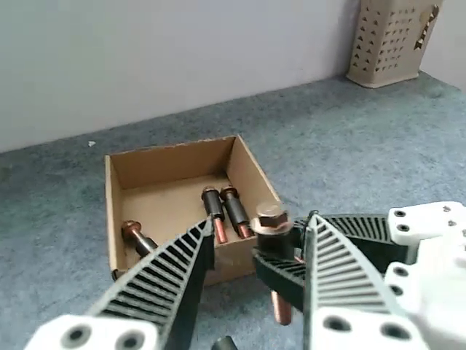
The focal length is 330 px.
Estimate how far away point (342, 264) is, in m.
0.10
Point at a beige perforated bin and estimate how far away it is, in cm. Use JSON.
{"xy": [389, 40], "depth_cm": 58.0}
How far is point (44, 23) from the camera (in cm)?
38.6
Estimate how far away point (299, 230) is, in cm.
17.0
